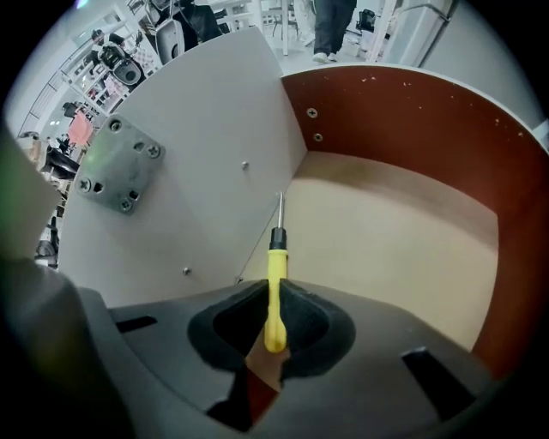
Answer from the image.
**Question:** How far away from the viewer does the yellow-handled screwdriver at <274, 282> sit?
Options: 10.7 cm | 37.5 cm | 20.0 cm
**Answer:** 10.7 cm

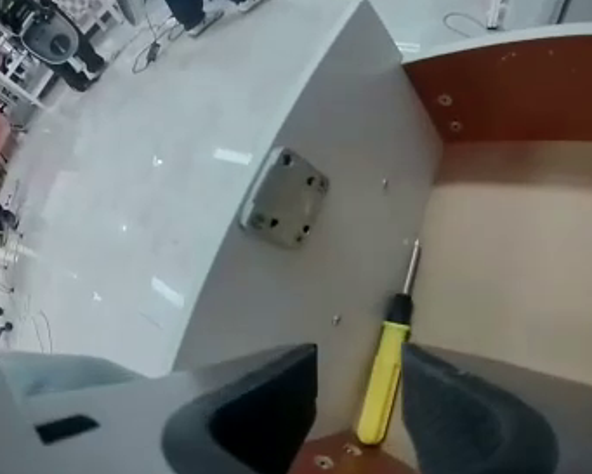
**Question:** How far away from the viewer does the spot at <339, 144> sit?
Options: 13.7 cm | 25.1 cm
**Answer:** 13.7 cm

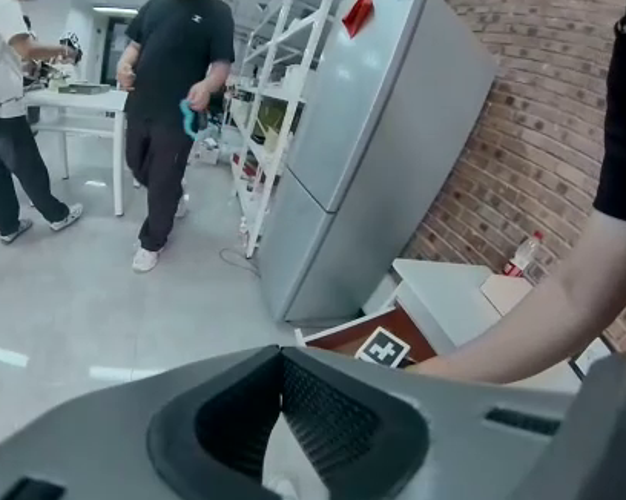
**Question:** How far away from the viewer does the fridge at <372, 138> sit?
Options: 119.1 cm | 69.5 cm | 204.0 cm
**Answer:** 69.5 cm

